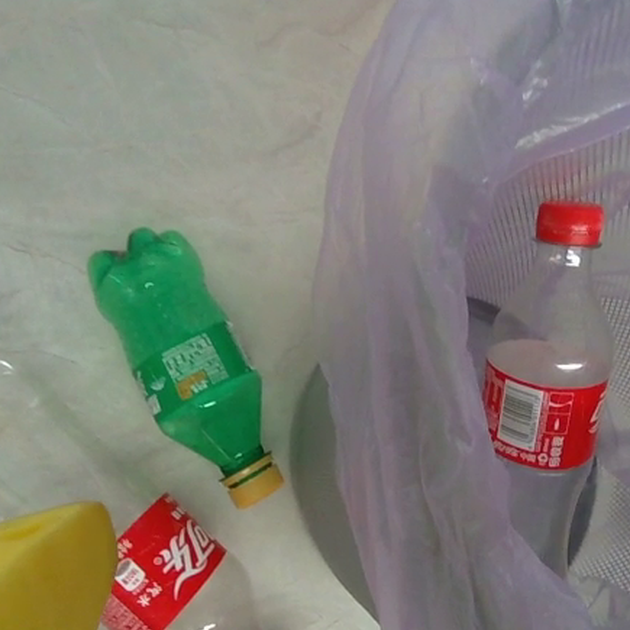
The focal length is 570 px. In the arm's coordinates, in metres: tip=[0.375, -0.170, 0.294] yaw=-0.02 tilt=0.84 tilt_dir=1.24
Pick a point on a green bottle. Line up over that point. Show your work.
Green bottle: pixel (190, 358)
Going straight down, the gripper lands at: (228, 517)
Gap right in the picture ≈ -0.031 m
Gap up in the picture ≈ 0.080 m
Picture right, in the arm's axes = (cos(yaw), sin(yaw)) = (cos(-0.02), sin(-0.02)) = (1.000, -0.020)
Picture up, in the arm's axes = (-sin(yaw), cos(yaw)) = (0.020, 1.000)
Move = gap right * picture right + gap up * picture up = -0.031 * (1.000, -0.020) + 0.080 * (0.020, 1.000) = (-0.029, 0.081) m
Goal = tip + move = (0.375, -0.170) + (-0.029, 0.081) = (0.346, -0.089) m
Distance to move = sqrt((-0.029)^2 + 0.081^2) = 0.086 m
Lined up to begin with (within 0.02 m)? 0.086 >= 0.02, so no
